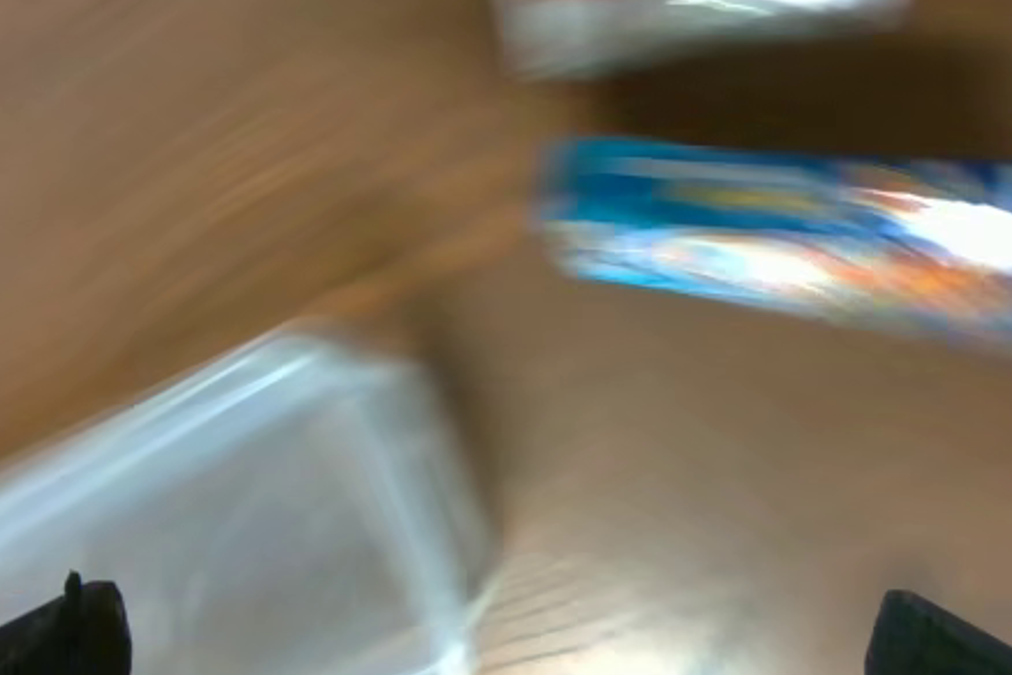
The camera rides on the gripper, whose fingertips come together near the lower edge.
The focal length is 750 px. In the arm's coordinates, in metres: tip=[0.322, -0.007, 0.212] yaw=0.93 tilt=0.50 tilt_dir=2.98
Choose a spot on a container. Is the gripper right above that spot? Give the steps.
Container: at (259, 500)
Spot straight below the gripper: (630, 462)
Gap right in the image ≈ -0.172 m
Gap up in the image ≈ -0.024 m
Image right, in the arm's axes = (cos(yaw), sin(yaw)) = (cos(0.93), sin(0.93)) = (0.598, 0.802)
Image up, in the arm's axes = (-sin(yaw), cos(yaw)) = (-0.802, 0.598)
Move = gap right × image right + gap up × image up = -0.172 × (0.598, 0.802) + (-0.024) × (-0.802, 0.598) = (-0.084, -0.152) m
Target = tip + move = (0.322, -0.007) + (-0.084, -0.152) = (0.238, -0.159) m
Length of the move = √((-0.084)² + (-0.152)²) = 0.174 m
Lined up (within 0.02 m)? 0.174 ≥ 0.02, so no
